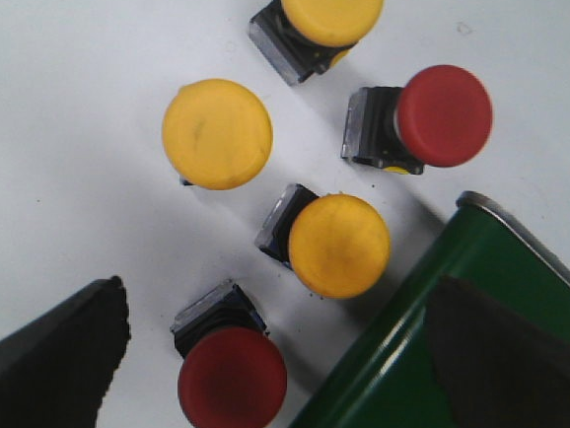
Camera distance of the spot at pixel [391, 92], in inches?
8.3
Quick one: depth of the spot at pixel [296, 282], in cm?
24.8
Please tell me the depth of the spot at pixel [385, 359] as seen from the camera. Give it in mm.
189
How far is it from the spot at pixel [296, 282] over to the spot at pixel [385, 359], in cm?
7.1
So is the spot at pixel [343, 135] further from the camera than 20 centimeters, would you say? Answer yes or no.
Yes
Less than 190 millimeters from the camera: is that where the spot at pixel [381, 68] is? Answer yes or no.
No
